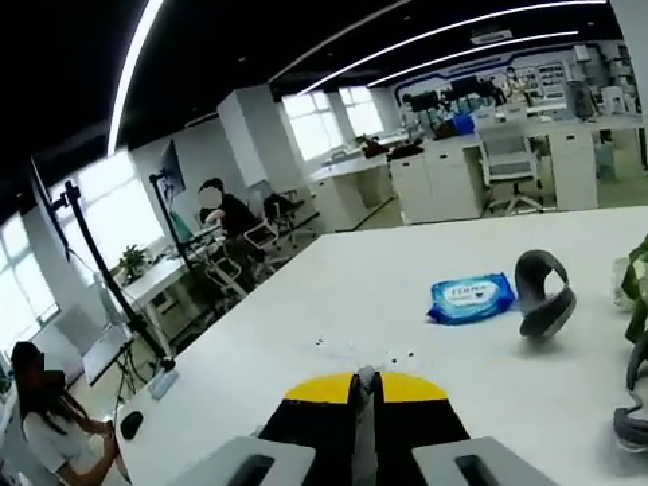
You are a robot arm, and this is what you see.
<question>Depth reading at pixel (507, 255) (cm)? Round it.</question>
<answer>Estimated at 60 cm.</answer>
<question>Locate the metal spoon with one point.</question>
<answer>I can't tell, because I don't see any metal spoon.</answer>
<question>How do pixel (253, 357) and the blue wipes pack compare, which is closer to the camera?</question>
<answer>The blue wipes pack, it seems.</answer>
